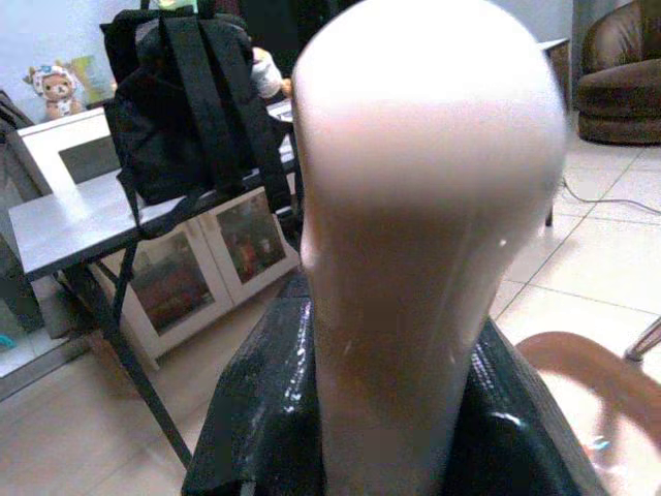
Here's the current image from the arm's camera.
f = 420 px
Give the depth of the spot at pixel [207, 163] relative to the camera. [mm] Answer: Close to 657 mm.
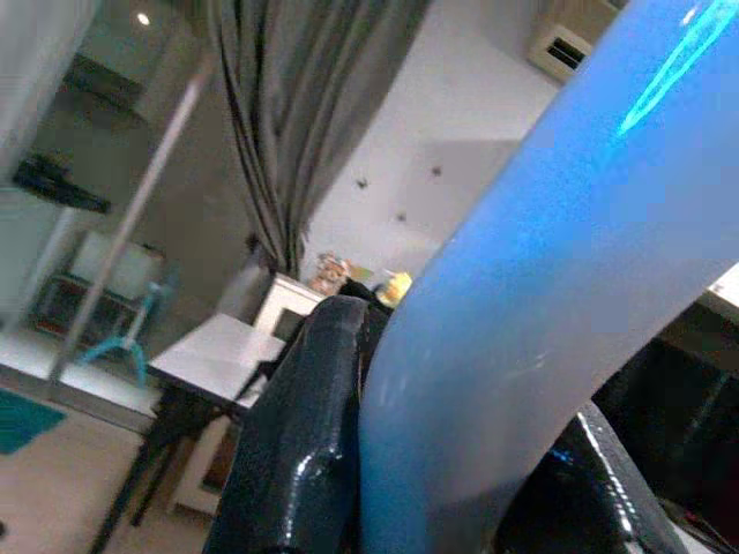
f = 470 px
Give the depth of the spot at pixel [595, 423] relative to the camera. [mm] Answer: Close to 62 mm.
